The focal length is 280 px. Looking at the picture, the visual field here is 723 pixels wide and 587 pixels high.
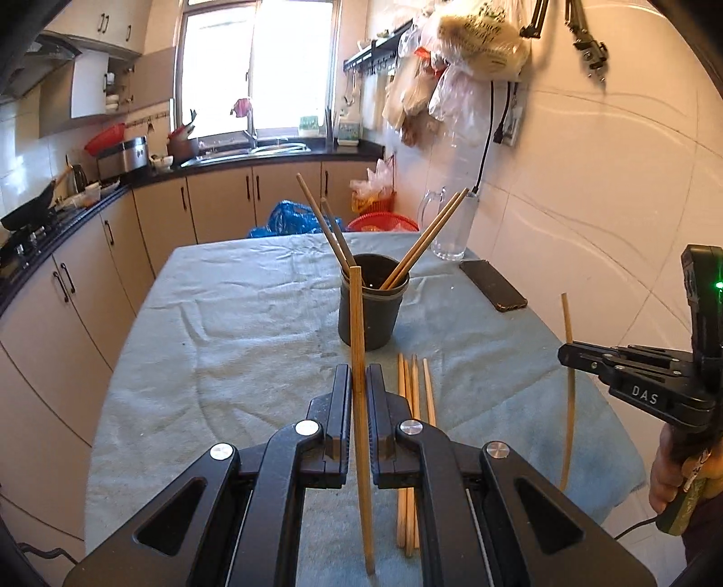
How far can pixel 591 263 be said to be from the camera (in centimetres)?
41.5

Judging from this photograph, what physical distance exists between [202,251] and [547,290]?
789 mm

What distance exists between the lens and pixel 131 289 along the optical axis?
1.092m

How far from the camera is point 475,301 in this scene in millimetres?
467

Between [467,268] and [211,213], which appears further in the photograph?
[211,213]

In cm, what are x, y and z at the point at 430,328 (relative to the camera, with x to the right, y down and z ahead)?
(10.5, 4.1, 40.1)

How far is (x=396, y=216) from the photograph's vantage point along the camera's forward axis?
3.383 ft

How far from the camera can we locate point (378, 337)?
1.138ft

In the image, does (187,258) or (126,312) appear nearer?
(187,258)

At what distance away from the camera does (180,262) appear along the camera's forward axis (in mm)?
490

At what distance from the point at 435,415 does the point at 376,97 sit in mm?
1607

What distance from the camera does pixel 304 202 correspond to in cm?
141.4

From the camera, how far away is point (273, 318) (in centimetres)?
38.7

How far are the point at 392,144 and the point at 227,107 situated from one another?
1.228m

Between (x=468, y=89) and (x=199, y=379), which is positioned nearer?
(x=199, y=379)

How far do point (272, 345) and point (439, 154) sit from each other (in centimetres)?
89.5

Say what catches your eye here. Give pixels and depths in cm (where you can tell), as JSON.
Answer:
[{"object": "wooden chopstick", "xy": [358, 325], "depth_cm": 12.3}, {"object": "pale blue-green cloth", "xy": [235, 325], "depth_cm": 36.7}, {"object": "black phone", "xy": [493, 285], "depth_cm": 50.2}, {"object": "clear glass mug", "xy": [448, 226]}]

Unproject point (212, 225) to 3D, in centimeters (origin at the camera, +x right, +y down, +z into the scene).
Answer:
(-80.6, -41.5, 132.9)
